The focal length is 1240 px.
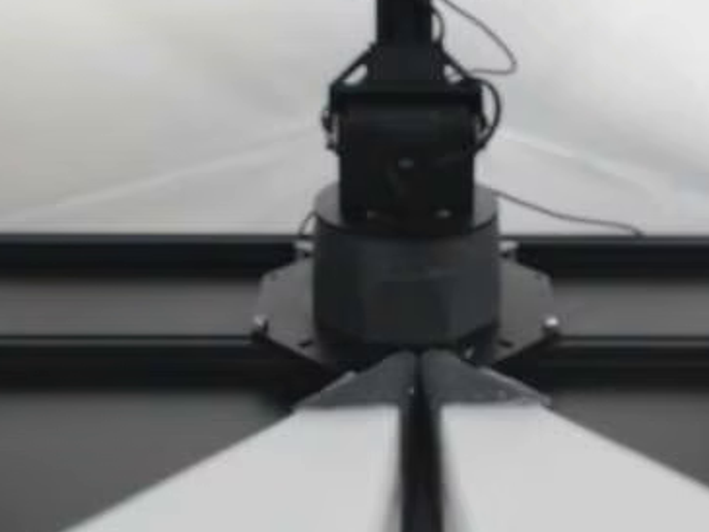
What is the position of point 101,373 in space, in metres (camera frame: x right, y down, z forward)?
(-0.159, 0.068, 0.792)

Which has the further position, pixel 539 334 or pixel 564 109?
pixel 564 109

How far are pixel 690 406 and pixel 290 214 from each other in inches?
17.16

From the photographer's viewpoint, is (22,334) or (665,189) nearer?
(22,334)

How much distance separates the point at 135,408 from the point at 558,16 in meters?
0.44

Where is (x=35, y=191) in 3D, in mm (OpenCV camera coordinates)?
(-257, -60, 1025)

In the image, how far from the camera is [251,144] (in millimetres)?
1035

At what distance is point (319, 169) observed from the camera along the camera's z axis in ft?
3.45

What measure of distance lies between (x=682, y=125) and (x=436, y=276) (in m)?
0.33

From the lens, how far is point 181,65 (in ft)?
3.28

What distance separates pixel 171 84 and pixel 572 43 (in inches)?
12.49

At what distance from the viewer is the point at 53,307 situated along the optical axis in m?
0.88

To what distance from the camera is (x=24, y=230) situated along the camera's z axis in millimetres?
1030

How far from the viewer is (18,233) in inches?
37.96

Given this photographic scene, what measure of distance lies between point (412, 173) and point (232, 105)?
1.157ft

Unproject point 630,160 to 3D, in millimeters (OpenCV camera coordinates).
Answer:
(220, -85, 984)

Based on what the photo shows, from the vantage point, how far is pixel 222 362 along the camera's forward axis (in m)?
0.79

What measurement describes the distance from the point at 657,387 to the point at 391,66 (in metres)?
0.26

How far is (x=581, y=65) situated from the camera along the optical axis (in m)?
0.96

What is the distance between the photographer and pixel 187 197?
1046 millimetres
